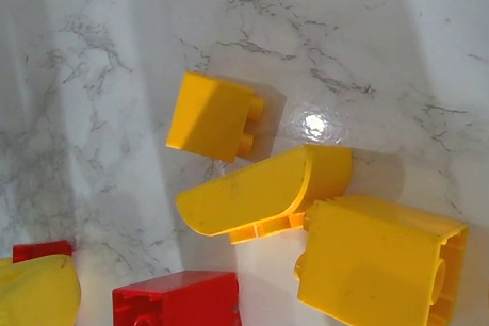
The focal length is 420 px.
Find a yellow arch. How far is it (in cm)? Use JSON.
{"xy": [261, 195], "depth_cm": 13.9}
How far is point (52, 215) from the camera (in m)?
0.280
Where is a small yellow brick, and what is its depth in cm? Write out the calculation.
Position in the image: (213, 115)
Edges: (174, 107), (254, 128)
Apparent size = √((254 − 174)² + (128 − 107)²) = 83 px
Physical size ≈ 3.6 cm
Distance from the camera = focal length × physical size / apparent size = 420 × 3.6 / 83 = 18.2 cm
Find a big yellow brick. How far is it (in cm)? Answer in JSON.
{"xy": [384, 270], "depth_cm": 11.2}
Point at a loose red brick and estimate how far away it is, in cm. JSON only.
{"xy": [176, 320], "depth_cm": 15.0}
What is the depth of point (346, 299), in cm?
11.8
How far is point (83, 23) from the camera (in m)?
0.279
